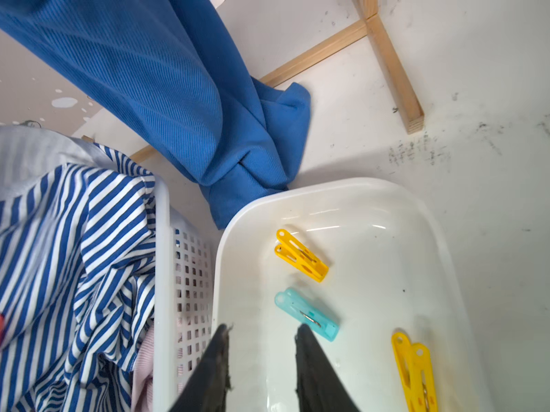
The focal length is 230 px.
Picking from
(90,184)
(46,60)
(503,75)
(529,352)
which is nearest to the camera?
(46,60)

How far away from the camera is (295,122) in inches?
10.58

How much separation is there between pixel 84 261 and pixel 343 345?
0.225 metres

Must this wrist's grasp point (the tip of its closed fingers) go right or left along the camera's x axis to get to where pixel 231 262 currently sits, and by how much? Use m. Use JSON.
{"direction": "left", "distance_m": 0.035}

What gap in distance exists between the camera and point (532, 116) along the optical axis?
0.621ft

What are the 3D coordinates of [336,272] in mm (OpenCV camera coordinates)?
(54, 55, 212)

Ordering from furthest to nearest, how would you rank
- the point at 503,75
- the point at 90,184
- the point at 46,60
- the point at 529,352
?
the point at 503,75, the point at 90,184, the point at 529,352, the point at 46,60

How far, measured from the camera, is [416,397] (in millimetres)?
162

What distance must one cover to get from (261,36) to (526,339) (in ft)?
1.377

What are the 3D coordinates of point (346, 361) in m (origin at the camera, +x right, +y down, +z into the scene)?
(0.057, 0.117, 0.193)

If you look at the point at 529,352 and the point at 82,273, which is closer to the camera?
the point at 529,352

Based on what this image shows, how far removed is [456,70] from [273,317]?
0.273 meters

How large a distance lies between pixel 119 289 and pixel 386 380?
216mm

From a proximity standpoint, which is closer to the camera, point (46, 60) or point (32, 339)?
point (46, 60)

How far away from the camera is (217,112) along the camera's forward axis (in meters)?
0.199

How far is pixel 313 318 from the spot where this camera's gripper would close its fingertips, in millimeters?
116

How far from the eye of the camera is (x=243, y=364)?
7.88 inches

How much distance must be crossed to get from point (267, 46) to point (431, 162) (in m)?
0.272

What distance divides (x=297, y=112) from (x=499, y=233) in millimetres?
204

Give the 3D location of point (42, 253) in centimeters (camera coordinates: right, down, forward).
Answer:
(-19.2, 3.6, 17.8)

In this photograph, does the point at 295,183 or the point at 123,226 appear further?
the point at 295,183

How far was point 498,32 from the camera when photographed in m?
0.215

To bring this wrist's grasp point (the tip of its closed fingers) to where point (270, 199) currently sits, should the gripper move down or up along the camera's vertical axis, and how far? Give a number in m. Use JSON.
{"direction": "up", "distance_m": 0.055}

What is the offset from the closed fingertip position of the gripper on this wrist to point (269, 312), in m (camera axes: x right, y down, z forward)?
(0.000, 0.047, 0.132)

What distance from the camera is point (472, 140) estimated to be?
7.92 inches

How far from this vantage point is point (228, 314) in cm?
20.0

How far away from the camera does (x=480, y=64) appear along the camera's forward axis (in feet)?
0.704
